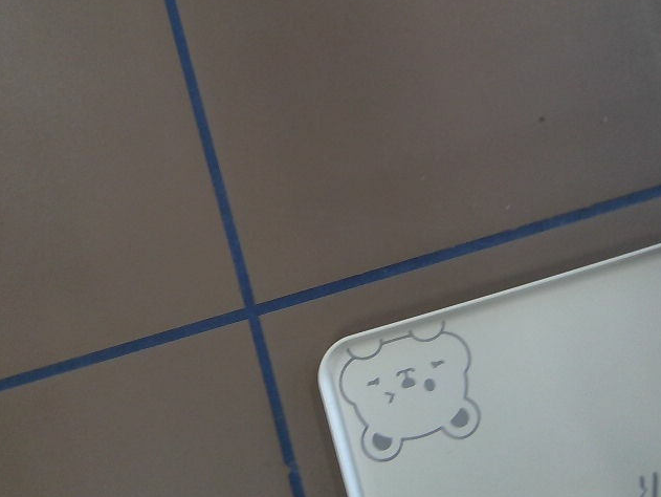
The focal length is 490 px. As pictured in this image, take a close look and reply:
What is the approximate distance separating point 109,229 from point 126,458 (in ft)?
0.66

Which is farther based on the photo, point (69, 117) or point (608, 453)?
point (69, 117)

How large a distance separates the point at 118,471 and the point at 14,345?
144 mm

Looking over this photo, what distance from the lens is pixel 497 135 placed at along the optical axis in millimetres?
423

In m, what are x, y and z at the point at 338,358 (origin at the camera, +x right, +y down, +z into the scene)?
(0.007, 0.093, 0.415)

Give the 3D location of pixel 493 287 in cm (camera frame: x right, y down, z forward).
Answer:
(14.0, 3.4, 41.7)

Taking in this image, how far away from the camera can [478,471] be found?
40.6 centimetres

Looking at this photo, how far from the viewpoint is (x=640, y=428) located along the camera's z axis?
40.5cm

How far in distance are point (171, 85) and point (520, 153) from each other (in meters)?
0.31

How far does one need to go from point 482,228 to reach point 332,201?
13.1 centimetres

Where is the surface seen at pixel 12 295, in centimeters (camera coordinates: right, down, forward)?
(-28.2, 4.1, 43.0)

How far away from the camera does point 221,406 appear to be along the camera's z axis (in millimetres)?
420

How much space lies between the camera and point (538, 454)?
0.41m

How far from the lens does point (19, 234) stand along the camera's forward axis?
432mm

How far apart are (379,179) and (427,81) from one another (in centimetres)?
9.6

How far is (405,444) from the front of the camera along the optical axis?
0.41m

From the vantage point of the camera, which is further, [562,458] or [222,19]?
[222,19]

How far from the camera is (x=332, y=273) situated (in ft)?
1.39

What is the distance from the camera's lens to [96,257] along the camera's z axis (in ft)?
1.41

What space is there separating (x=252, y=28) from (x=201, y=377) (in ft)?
1.02
